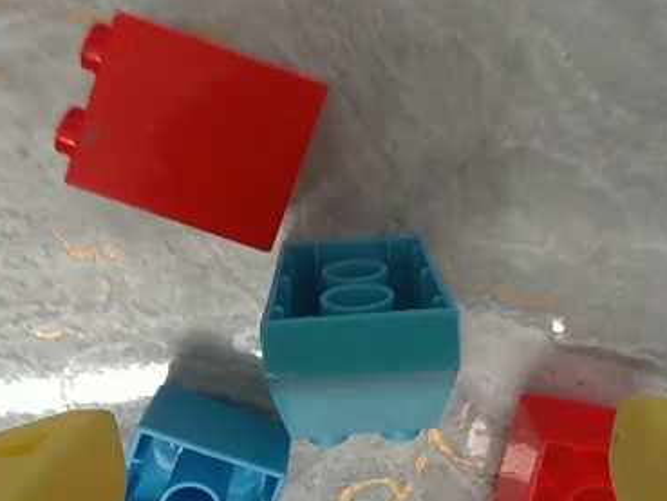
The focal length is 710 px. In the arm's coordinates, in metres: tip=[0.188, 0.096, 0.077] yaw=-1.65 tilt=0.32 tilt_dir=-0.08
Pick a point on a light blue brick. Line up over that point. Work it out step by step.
Light blue brick: pixel (360, 340)
Where the gripper would land: (365, 376)
Gap right in the image: about -0.001 m
Gap up in the image: about 0.006 m
Image right, in the arm's axes = (cos(yaw), sin(yaw)) = (cos(-1.65), sin(-1.65)) = (-0.079, -0.997)
Image up, in the arm's axes = (-sin(yaw), cos(yaw)) = (0.997, -0.079)
Move = gap right * image right + gap up * image up = -0.001 * (-0.079, -0.997) + 0.006 * (0.997, -0.079) = (0.006, 0.001) m
New position = tip + move = (0.188, 0.096) + (0.006, 0.001) = (0.194, 0.097) m
Length of the move = sqrt(0.006^2 + 0.001^2) = 0.006 m
Already lined up (within 0.02 m)? 0.006 < 0.02, so yes
